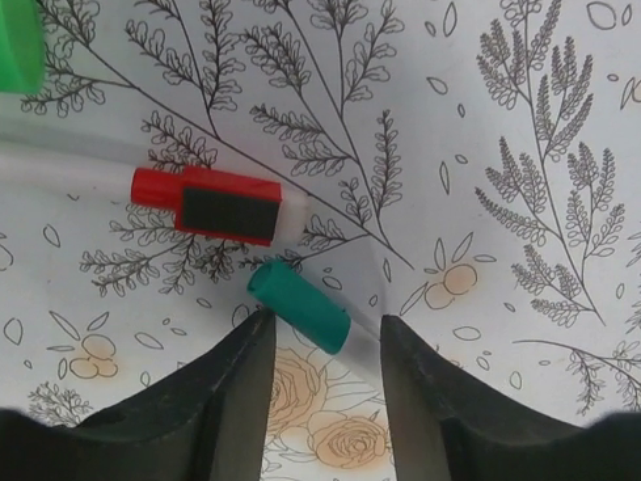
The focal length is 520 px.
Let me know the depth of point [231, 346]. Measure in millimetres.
114
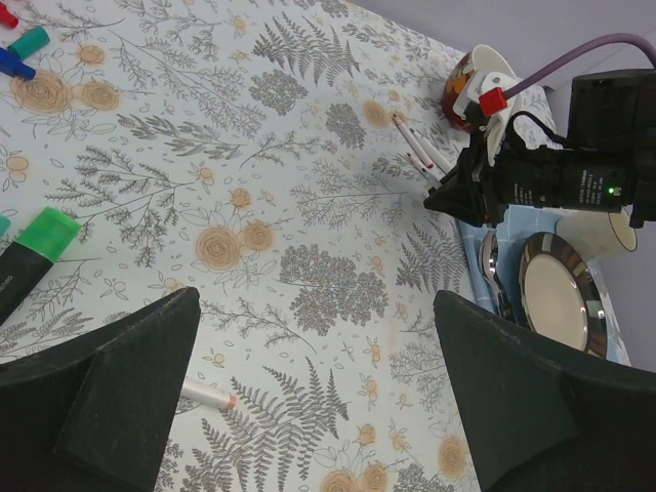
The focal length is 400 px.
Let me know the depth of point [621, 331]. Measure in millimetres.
737
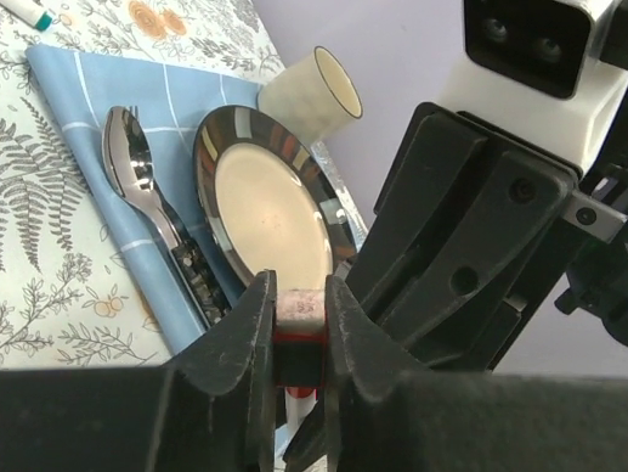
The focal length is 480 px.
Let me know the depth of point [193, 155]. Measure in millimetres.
346
